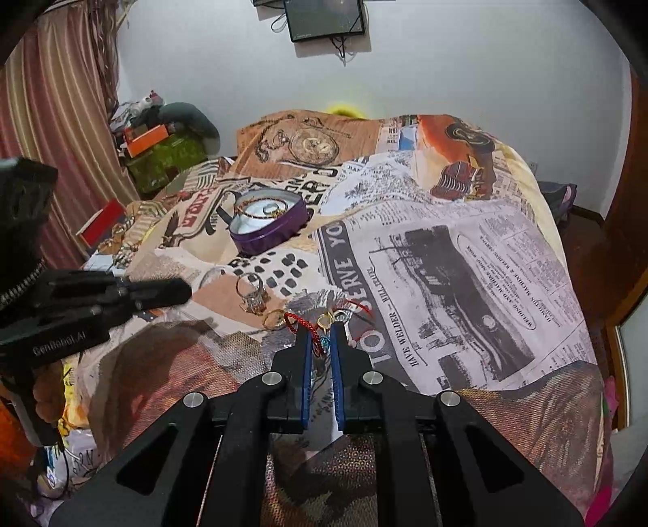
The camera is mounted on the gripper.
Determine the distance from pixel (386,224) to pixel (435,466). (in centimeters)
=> 21.9 centimeters
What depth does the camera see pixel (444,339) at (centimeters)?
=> 14.8 centimeters
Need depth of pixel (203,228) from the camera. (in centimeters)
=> 35.6 centimeters
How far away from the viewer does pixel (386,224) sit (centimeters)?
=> 24.2 centimeters
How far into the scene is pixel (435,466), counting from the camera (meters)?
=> 0.051 meters
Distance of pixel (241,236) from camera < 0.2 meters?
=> Nope
